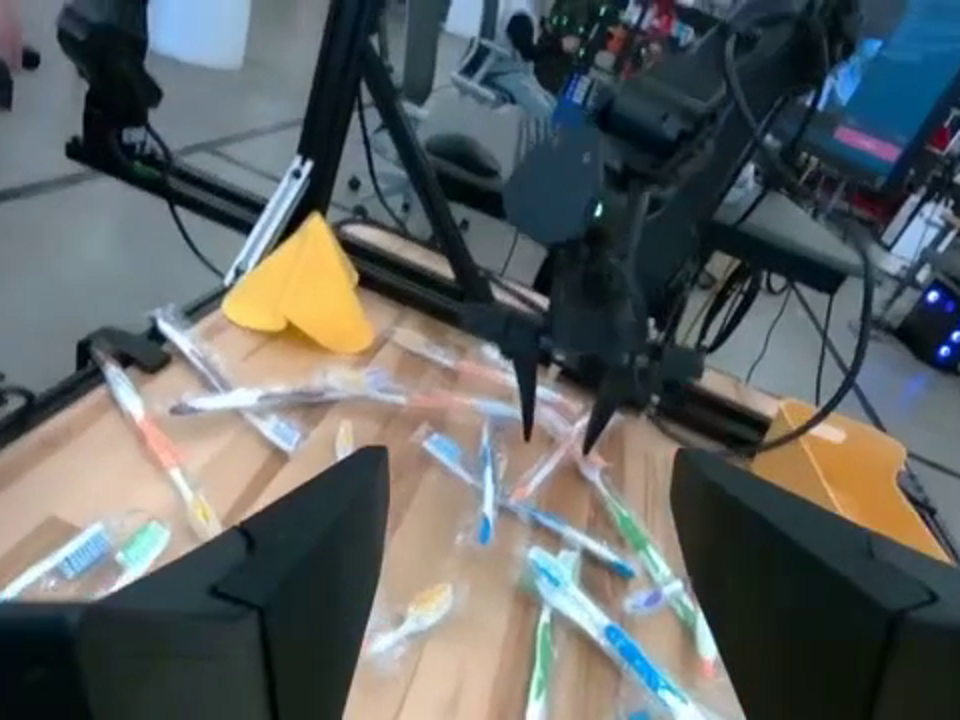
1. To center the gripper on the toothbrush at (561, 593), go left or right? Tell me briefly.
The answer is right.
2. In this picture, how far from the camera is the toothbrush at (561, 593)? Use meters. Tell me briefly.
0.406 m.
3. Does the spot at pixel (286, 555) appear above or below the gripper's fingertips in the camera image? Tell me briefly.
In the camera image, the spot at pixel (286, 555) is below the gripper's fingertips.
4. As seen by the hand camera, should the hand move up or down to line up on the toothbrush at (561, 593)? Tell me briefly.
Down.
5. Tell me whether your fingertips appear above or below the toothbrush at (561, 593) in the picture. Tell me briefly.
In the picture, the fingertips are above the toothbrush at (561, 593).
